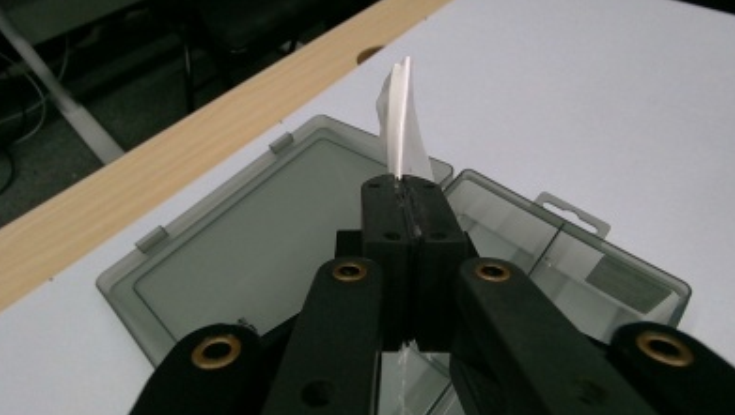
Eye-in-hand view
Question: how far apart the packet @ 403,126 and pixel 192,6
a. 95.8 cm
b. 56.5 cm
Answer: a

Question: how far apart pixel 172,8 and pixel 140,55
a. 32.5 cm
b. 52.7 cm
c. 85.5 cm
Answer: c

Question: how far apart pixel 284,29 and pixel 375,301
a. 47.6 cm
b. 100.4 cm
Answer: b

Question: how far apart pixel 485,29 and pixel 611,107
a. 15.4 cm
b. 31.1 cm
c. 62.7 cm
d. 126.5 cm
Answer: a

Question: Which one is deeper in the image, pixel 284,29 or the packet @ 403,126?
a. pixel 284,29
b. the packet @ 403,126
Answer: a

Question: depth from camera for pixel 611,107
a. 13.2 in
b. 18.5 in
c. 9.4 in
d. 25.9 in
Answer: a

